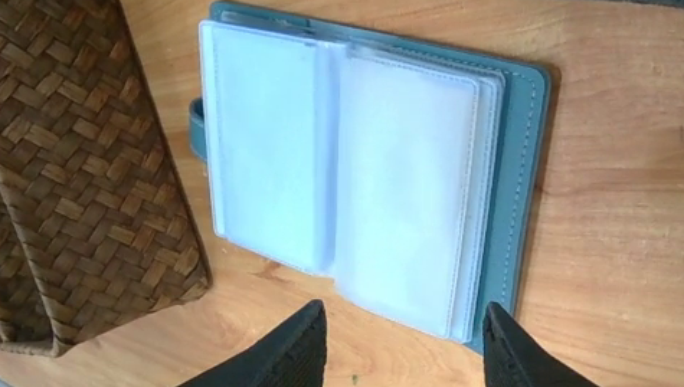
Prompt: What's the z-distance of the spot at pixel (22, 64) from the camera?
A. 0.032 meters
B. 0.142 meters
C. 0.068 meters
D. 0.297 meters
Response: D

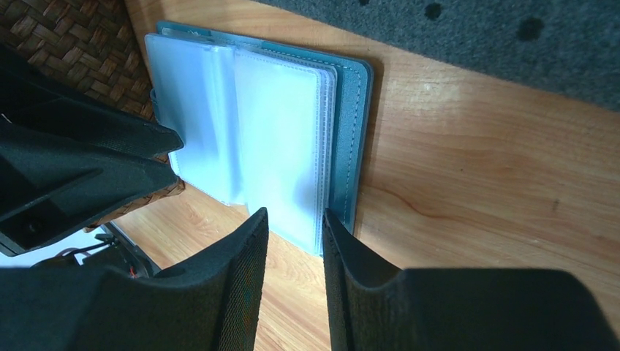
Prompt: What's the z-distance of the spot at pixel (169, 209) from the camera?
A. 0.193 meters
B. 0.566 meters
C. 0.330 meters
D. 0.113 meters
Response: C

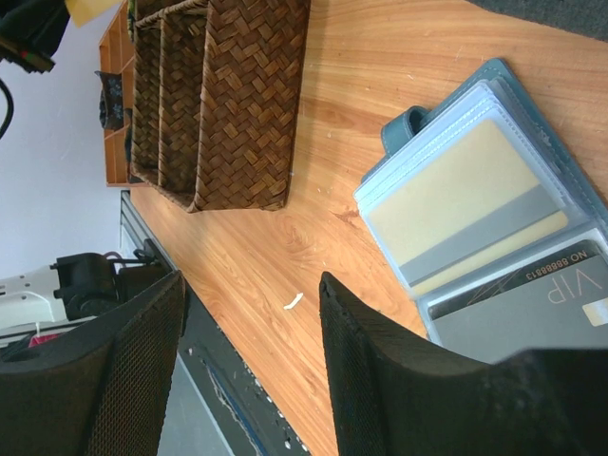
Prompt: What's the z-distance of the spot at pixel (79, 99) from the camera?
A. 2.119 meters
B. 1.227 meters
C. 0.711 meters
Response: C

